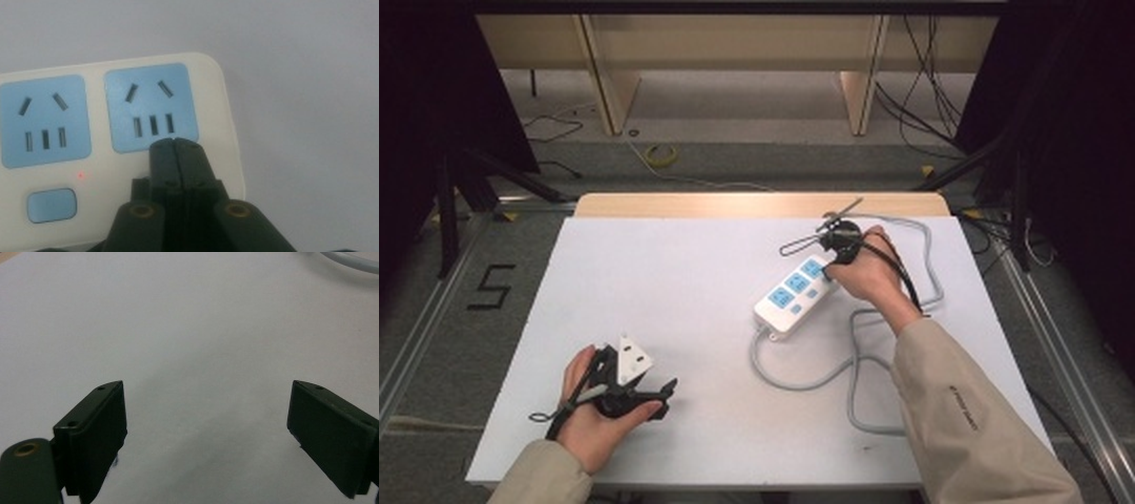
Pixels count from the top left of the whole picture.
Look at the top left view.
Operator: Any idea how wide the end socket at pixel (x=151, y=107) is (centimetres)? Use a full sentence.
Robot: The physical width of the end socket at pixel (x=151, y=107) comes out to 3.3 cm.
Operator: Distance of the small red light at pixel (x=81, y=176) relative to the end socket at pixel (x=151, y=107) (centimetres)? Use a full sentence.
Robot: Between the end socket at pixel (x=151, y=107) and the small red light at pixel (x=81, y=176), the distance is 3.8 cm.
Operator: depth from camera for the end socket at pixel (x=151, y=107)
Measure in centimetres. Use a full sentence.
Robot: Along the camera's viewing axis, the end socket at pixel (x=151, y=107) is 11.6 cm out.
